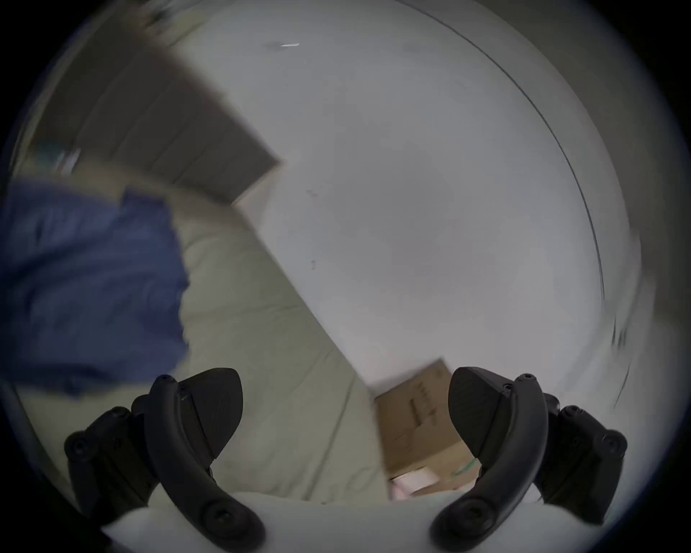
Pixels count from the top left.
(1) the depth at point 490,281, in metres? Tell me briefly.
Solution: The estimated depth of point 490,281 from the camera is 1.075 m.
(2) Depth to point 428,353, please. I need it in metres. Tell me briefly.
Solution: The estimated depth of point 428,353 from the camera is 1.146 m.
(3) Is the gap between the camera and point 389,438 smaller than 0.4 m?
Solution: no
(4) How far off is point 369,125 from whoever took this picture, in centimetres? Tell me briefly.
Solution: Seen from the camera, point 369,125 lies at a depth of 99.7 cm.
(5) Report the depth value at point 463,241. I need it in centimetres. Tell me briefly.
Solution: From where the picture was taken, point 463,241 is about 105.9 cm away.
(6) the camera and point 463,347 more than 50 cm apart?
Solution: yes
